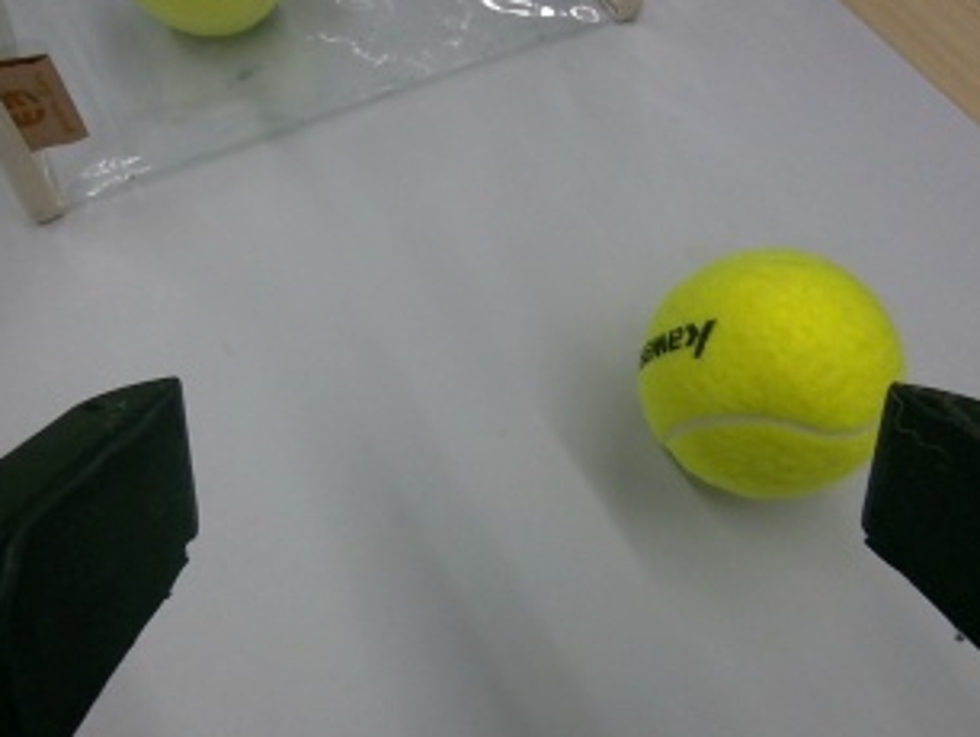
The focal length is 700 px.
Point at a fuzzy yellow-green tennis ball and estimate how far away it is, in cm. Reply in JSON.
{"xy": [770, 354], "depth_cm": 15.9}
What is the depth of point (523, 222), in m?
0.247
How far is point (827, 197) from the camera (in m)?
0.258
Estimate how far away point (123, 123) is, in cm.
26.0
